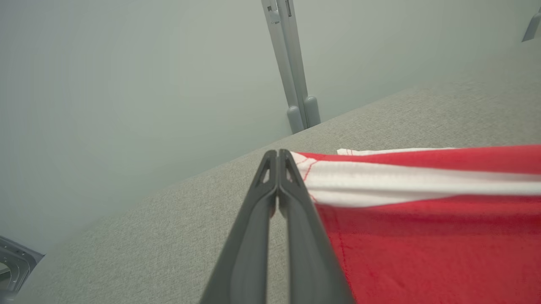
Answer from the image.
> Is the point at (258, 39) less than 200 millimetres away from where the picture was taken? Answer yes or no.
No
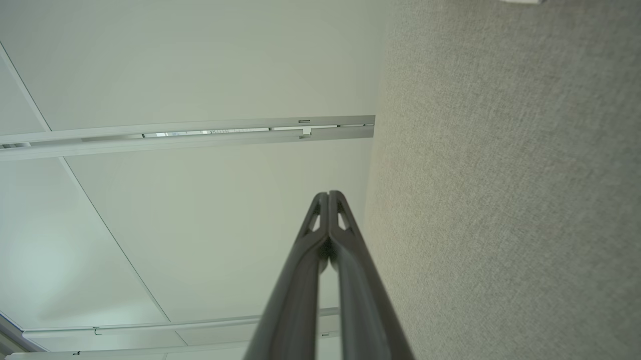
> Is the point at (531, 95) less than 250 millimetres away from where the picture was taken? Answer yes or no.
Yes
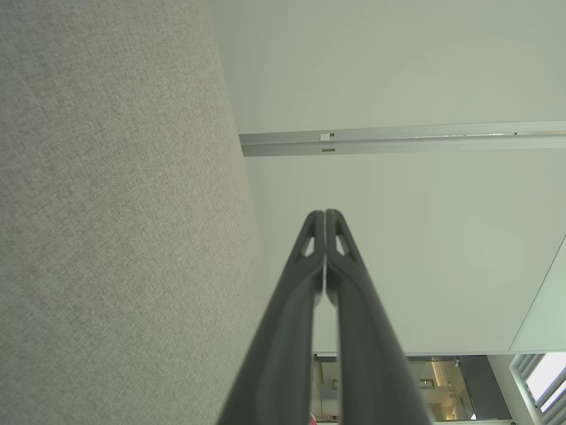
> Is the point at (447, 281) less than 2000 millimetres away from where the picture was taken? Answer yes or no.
Yes
